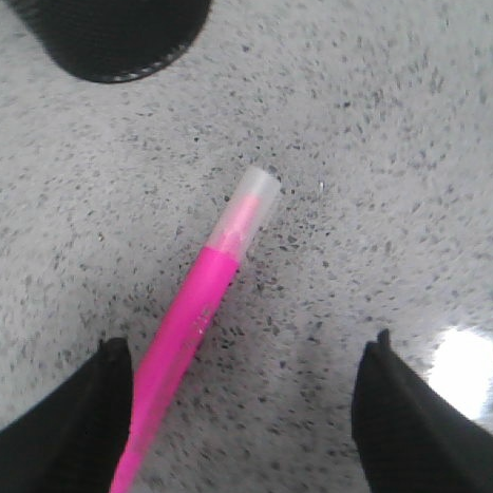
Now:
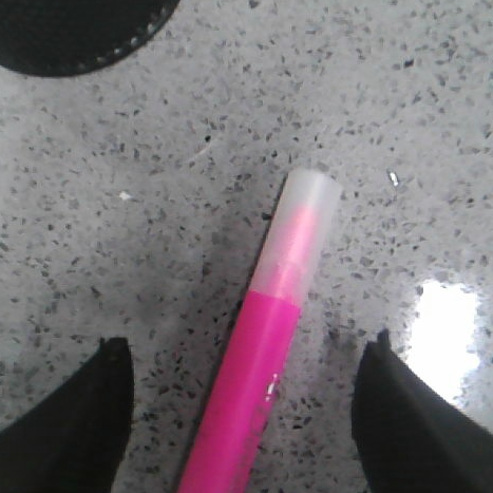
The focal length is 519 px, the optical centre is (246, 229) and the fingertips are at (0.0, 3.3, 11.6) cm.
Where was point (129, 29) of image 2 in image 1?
[154, 55]
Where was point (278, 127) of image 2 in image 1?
[247, 137]
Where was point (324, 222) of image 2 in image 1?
[263, 206]
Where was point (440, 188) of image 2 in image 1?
[352, 194]
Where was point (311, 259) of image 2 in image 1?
[250, 230]
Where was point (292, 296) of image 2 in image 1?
[232, 252]
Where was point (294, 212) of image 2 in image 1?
[242, 196]
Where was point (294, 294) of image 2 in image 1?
[233, 251]
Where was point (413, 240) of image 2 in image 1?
[327, 228]
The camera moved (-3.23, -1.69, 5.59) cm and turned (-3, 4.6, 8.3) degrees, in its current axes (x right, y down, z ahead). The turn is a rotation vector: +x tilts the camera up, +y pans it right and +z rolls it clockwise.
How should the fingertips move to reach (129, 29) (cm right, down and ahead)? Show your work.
Match in image 1: (154, 55)
Lens distortion: small
Corrected for the turn = (154, 55) rotated by (3, -4.6, -8.3) degrees = (81, 39)
Parallax in x = 81 - 129 = -48 px
Pixels from centre = 81 - 246 = -165 px
Depth = (focal length * move right - pixels from centre * move ahead) / parallax = (519 * (-3.23) - (-165) * 5.59) / (-48) = (-1676.37 - (-922.35)) / (-48) = -754.02 / (-48) = 15.7 cm
Right of the camera = (x - centre x) * depth / focal length = (129 - 246) * 15.7 / 519 = -3.5 cm
Down from the camera = (y - centre y) * depth / focal length = (29 - 229) * 15.7 / 519 = -6.1 cm
From the fingertips = (right, down, depth) - fingertips = (-3.5, -6.1, 15.7) - (0.0, 3.3, 11.6) = (-3.5, -9.4, 4.1) cm
Would closing now pinch that exact spot? no
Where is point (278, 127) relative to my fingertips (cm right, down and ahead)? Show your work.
Match in image 1: (247, 137)
Lens distortion: small
Corrected for the turn = (247, 137) rotated by (3, -4.6, -8.3) degrees = (190, 112)
Parallax in x = 190 - 278 = -88 px
Pixels from centre = 190 - 246 = -56 px
Depth = (focal length * move right - pixels from centre * move ahead) / parallax = (519 * (-3.23) - (-56) * 5.59) / (-88) = (-1676.37 - (-313.04)) / (-88) = -1363.33 / (-88) = 15.5 cm
Right of the camera = (x - centre x) * depth / focal length = (278 - 246) * 15.5 / 519 = 1.0 cm
Down from the camera = (y - centre y) * depth / focal length = (127 - 229) * 15.5 / 519 = -3.0 cm
From the fingertips = (right, down, depth) - fingertips = (1.0, -3.0, 15.5) - (0.0, 3.3, 11.6) = (1.0, -6.3, 3.9) cm
Would closing now pinch that exact spot? no
